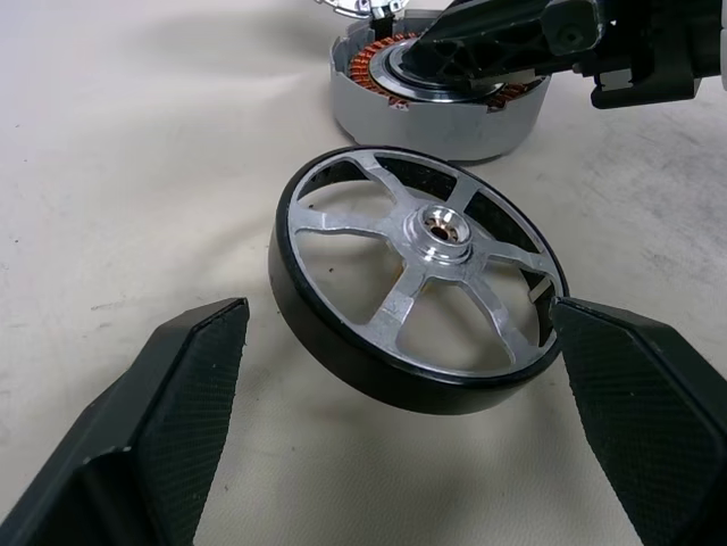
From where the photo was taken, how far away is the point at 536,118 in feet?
0.606

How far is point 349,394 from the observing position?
0.115m

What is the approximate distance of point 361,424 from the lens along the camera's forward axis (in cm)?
11.0

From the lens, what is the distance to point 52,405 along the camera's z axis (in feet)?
0.362

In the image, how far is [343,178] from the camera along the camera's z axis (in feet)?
0.449

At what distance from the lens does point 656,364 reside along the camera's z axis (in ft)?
0.221

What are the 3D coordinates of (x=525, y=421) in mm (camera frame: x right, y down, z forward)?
(41, 36, 111)

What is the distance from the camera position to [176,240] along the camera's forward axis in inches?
5.77

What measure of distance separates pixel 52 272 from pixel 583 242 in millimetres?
174

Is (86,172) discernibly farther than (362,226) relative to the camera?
Yes

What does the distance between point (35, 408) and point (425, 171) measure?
0.125m

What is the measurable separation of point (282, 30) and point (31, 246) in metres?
0.180

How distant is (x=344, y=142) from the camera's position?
0.190m

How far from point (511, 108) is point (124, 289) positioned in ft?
0.481

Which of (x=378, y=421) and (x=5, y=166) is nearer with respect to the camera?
(x=378, y=421)

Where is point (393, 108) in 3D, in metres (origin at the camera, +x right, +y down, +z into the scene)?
(0.011, -0.062, 0.162)

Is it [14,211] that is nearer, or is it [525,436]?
[525,436]

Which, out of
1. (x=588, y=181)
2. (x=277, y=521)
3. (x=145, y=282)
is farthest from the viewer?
(x=588, y=181)

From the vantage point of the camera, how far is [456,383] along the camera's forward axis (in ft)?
0.302

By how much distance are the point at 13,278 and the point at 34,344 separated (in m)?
0.029

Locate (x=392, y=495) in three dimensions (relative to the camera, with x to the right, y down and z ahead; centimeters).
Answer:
(0.7, 4.9, 10.0)

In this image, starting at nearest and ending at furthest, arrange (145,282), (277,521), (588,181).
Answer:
(277,521) → (145,282) → (588,181)

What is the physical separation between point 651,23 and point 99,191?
18.6 centimetres
